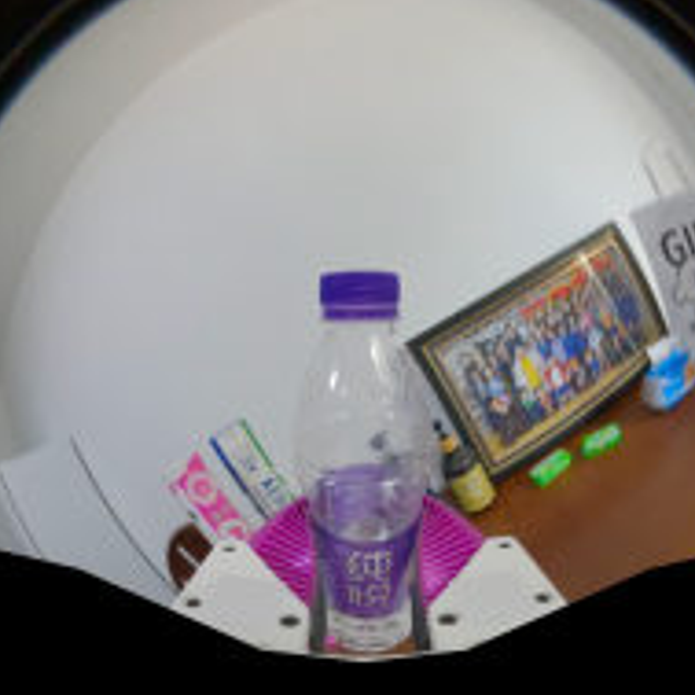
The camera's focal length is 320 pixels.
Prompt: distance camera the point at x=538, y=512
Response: 50.0 cm

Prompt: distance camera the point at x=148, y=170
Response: 89.4 cm

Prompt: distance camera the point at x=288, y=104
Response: 80.0 cm

